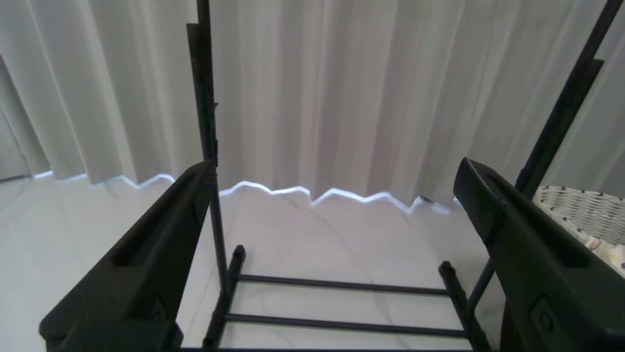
depth at the spot at pixel (52, 273): 97.2 cm
real distance the spot at pixel (52, 273) to the spot at pixel (303, 114): 99.1 cm
how much farther the spot at pixel (303, 114) is than the spot at pixel (296, 286): 27.4 cm
3D dist the spot at pixel (224, 39) to the spot at pixel (100, 223): 81.6 cm
sensor-to-spot at pixel (100, 223) distance: 117.2 cm
range to the spot at pixel (245, 40): 113.0 cm
